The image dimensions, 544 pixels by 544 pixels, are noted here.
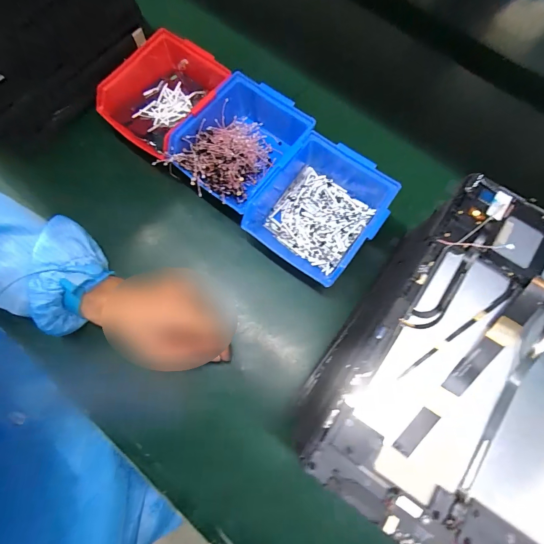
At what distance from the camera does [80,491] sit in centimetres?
30.7

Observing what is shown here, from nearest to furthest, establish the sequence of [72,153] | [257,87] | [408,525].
[408,525]
[257,87]
[72,153]

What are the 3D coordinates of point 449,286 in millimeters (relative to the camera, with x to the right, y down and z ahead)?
(124, 10, 227)

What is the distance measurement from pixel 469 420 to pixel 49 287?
14.90 inches

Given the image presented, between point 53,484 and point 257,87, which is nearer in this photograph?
point 53,484

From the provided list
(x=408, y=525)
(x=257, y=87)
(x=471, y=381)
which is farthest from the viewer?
(x=257, y=87)

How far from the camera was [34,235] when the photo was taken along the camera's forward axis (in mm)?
347

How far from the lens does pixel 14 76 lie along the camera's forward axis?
37.8 centimetres

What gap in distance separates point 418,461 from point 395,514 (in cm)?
3.2

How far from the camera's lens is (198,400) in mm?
360

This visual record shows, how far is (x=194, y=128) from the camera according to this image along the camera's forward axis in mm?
395

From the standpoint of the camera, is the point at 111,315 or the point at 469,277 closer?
the point at 469,277

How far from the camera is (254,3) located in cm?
72.4

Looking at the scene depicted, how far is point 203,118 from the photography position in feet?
1.288

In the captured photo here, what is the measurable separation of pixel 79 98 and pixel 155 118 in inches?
4.34

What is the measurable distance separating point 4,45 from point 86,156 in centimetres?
13.4

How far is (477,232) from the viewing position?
236mm

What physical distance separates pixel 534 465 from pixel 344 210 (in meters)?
0.292

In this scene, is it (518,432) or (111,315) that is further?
(111,315)

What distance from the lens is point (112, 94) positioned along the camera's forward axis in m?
0.414

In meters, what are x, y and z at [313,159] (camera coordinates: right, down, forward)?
(0.052, -0.141, 0.410)

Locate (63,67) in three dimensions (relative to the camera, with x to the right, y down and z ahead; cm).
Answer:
(-25.7, -25.2, 40.1)

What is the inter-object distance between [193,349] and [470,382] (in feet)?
0.816
